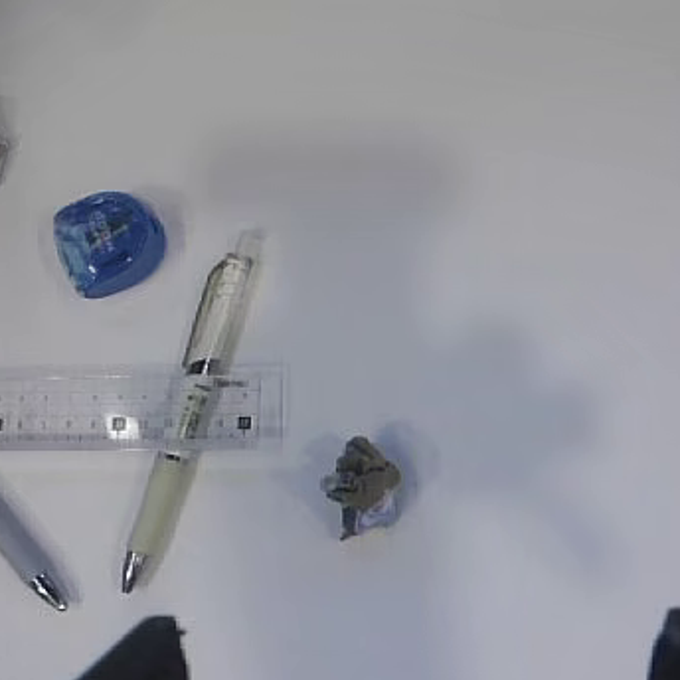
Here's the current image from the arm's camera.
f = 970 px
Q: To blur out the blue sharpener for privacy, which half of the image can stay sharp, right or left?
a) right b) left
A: a
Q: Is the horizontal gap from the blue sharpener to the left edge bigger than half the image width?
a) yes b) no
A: b
